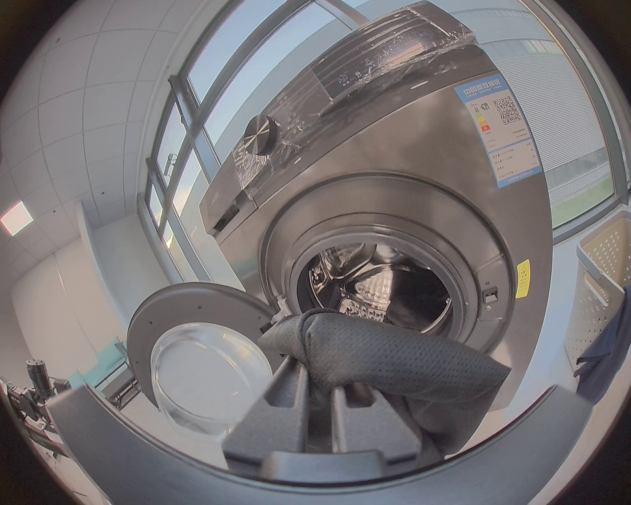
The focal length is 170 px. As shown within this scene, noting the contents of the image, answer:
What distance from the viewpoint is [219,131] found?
1211 mm

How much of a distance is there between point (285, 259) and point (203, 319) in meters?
0.219

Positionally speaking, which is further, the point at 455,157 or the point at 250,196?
the point at 250,196

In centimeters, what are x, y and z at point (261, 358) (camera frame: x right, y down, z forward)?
(-12.4, 24.1, 33.8)

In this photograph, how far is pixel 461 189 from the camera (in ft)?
0.455

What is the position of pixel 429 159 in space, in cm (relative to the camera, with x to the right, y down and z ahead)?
(11.6, -9.4, 14.2)

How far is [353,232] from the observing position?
0.734ft

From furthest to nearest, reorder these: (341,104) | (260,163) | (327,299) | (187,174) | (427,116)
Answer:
(187,174), (327,299), (260,163), (341,104), (427,116)

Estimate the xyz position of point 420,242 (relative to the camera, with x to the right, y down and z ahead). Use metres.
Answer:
(0.127, -0.011, 0.187)

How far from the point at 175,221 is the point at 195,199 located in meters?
0.841

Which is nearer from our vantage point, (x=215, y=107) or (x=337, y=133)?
(x=337, y=133)

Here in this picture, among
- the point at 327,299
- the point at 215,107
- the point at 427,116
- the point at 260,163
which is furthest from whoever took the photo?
the point at 215,107

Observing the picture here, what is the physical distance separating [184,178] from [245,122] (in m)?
1.226

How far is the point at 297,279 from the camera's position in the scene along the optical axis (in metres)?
0.314

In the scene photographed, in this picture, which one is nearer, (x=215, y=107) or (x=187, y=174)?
(x=215, y=107)

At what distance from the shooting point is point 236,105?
40.48 inches

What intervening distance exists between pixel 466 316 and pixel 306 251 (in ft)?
0.876

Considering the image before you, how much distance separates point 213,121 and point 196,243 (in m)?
1.637

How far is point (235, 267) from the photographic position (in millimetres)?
404

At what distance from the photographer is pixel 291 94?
171 mm

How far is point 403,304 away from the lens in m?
0.432

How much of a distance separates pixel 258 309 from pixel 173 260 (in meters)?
3.742

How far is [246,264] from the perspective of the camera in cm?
37.4
